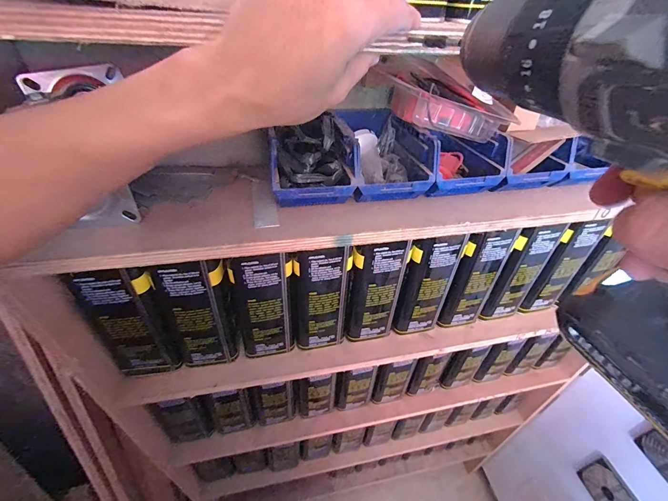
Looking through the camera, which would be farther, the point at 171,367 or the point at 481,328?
the point at 481,328

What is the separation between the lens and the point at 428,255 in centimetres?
45.9

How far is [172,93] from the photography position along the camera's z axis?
19.0 centimetres

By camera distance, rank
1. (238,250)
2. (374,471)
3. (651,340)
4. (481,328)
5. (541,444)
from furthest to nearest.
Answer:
(374,471), (541,444), (481,328), (238,250), (651,340)

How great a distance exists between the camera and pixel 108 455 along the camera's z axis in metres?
0.769

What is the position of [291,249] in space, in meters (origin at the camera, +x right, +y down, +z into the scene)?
(-0.047, -0.001, 0.347)

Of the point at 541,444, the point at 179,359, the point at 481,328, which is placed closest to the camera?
the point at 179,359

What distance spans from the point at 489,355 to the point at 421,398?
0.201 meters

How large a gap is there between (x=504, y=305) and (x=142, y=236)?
1.964 feet

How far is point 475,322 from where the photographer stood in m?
0.615

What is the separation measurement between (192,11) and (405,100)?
270mm

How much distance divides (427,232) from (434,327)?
291mm

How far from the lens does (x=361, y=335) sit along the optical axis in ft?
1.822

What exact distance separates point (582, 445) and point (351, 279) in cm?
91.6

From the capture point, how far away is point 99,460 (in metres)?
0.759

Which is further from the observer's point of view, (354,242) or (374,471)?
(374,471)

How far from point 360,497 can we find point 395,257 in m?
1.280

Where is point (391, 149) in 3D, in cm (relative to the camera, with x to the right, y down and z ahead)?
(8.7, -15.3, 47.0)

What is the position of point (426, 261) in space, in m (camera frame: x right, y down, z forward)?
(0.140, 0.016, 0.469)

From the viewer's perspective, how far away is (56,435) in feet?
2.218

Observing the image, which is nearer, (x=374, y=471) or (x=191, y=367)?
(x=191, y=367)

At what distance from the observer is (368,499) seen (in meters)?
1.257

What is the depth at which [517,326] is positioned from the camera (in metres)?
0.598
